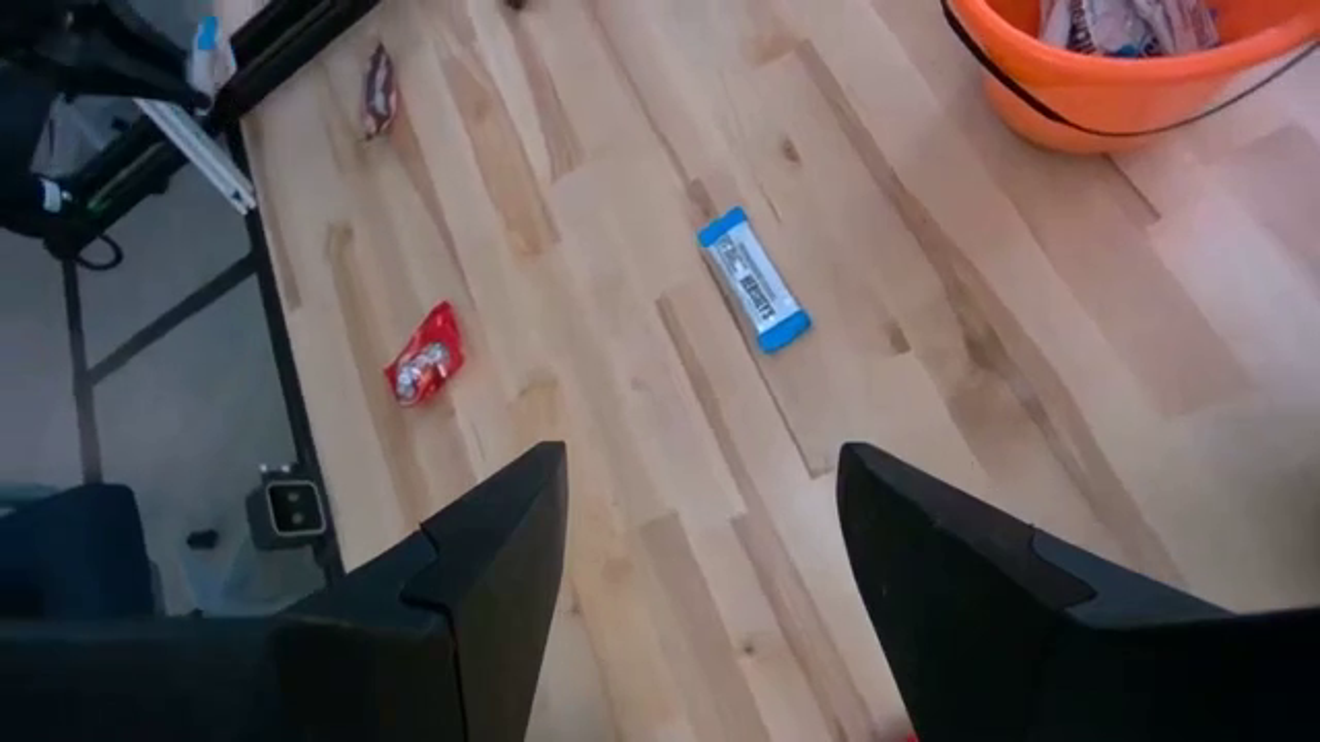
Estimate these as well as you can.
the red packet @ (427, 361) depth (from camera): 515 millimeters
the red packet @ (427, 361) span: 72 millimeters
